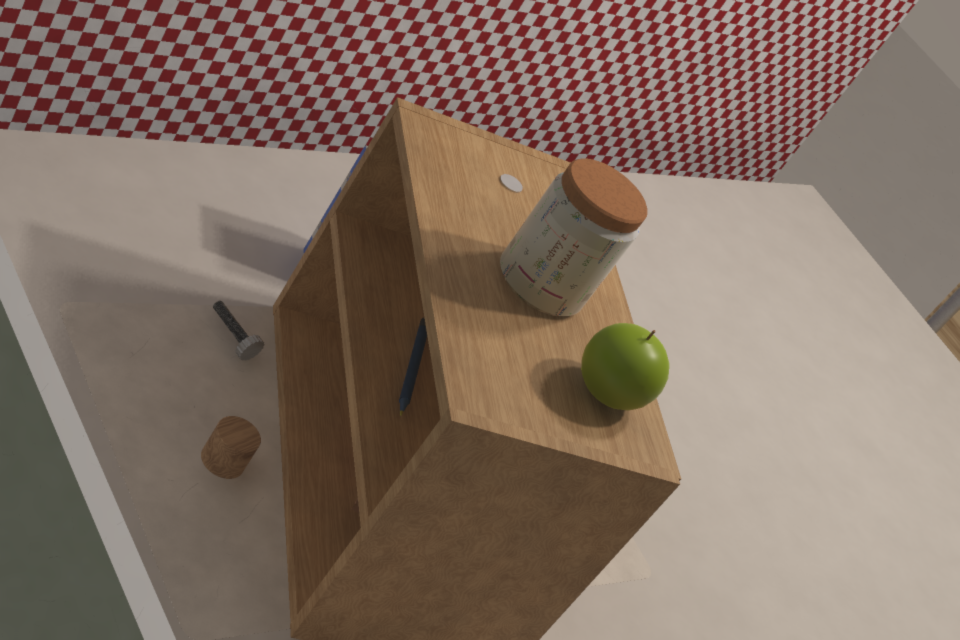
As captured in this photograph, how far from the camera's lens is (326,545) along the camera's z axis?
1.354 m

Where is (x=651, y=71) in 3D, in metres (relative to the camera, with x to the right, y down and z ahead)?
(0.251, -0.363, 2.175)

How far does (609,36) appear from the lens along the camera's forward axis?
6.769 ft

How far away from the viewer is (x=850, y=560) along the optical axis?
1.788 metres

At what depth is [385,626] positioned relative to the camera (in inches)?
50.55

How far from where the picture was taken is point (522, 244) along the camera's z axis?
126.4 centimetres

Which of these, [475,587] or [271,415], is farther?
[271,415]

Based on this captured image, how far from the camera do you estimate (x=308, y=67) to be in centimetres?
182.0

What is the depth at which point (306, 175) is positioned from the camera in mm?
1782

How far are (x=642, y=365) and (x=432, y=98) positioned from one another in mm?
878

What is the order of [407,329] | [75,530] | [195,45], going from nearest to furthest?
[75,530], [407,329], [195,45]

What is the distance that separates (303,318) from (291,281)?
4.5cm

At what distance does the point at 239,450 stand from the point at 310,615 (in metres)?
0.175

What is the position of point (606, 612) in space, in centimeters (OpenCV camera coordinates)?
(12.8, 29.5, 150.2)

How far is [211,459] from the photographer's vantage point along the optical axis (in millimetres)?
1358

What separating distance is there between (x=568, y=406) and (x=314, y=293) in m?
0.439

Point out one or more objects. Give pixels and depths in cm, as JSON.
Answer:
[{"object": "pen", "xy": [413, 366], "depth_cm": 135.4}, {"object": "cylinder", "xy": [230, 447], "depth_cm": 134.3}]

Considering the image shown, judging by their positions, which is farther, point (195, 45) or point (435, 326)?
point (195, 45)
